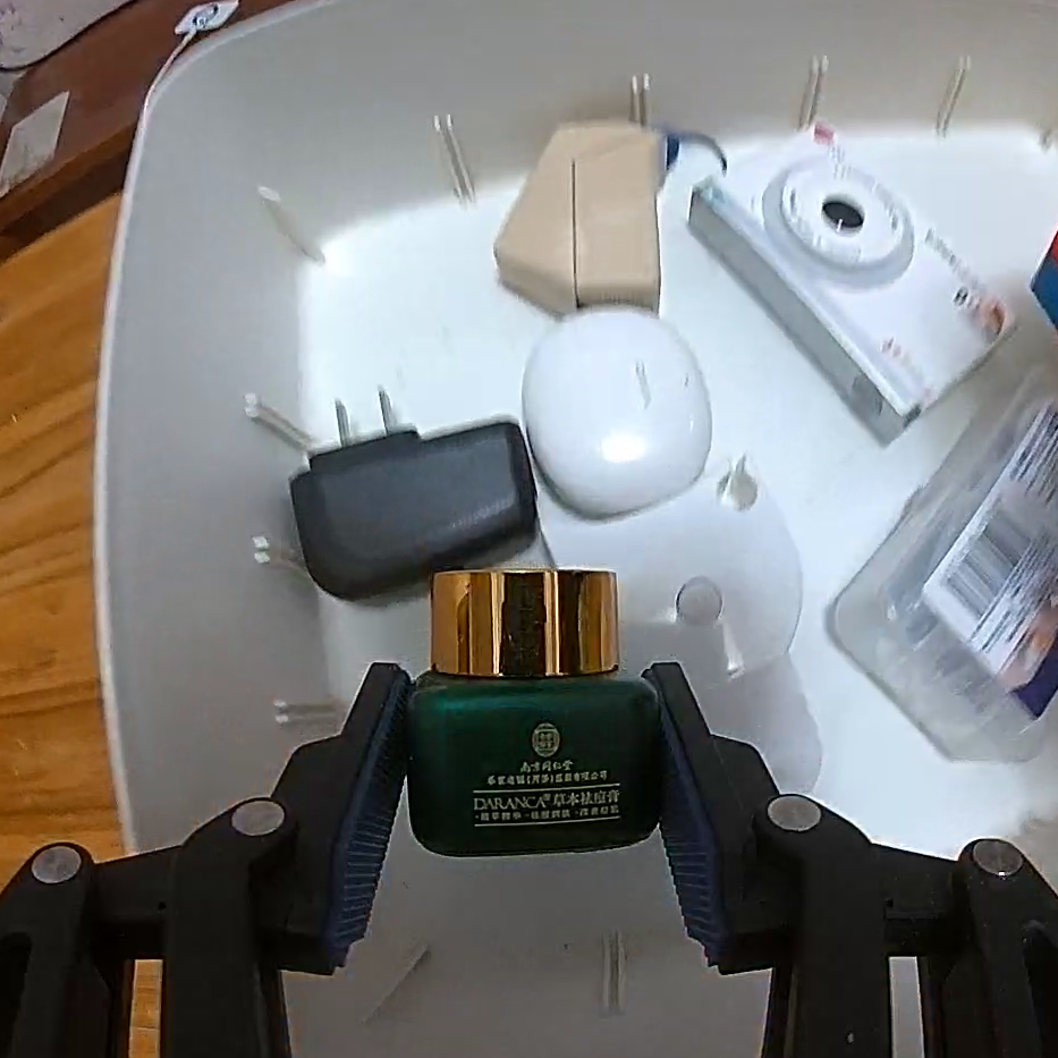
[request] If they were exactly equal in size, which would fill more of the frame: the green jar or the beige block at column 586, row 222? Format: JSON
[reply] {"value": "the green jar"}
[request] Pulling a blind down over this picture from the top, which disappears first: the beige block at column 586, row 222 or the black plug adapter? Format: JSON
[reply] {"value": "the beige block"}
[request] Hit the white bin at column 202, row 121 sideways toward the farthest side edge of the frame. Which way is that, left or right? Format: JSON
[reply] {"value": "right"}
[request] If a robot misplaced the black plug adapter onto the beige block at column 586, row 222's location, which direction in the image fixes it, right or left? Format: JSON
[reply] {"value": "left"}
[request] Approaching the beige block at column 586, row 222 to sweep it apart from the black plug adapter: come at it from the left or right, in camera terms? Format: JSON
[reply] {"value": "left"}
